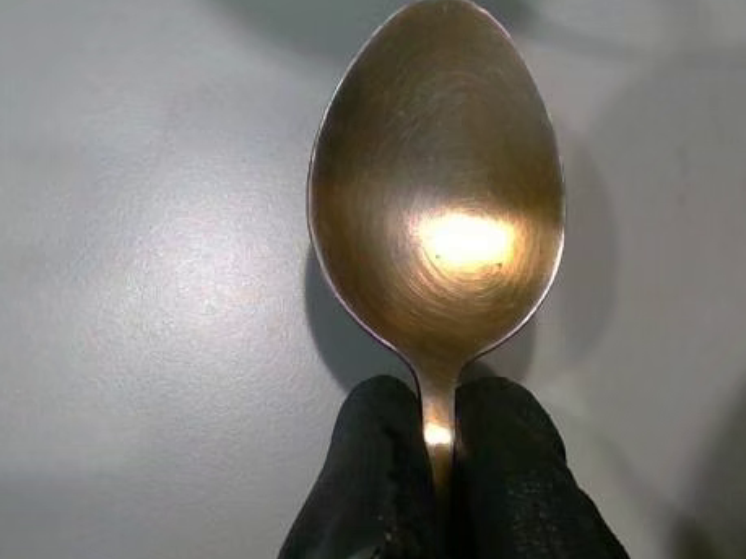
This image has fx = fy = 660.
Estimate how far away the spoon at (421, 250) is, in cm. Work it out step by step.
True size ~ 4.3 cm
Endpoints: (337, 295), (563, 177)
Apparent size = sqrt((563 - 337)**2 + (295 - 177)**2) = 255 px
Depth = focal length * true size / apparent size = 660 * 4.3 / 255 = 11.1 cm
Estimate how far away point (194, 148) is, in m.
0.131
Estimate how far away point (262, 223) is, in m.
0.127
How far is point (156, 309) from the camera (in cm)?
12.0
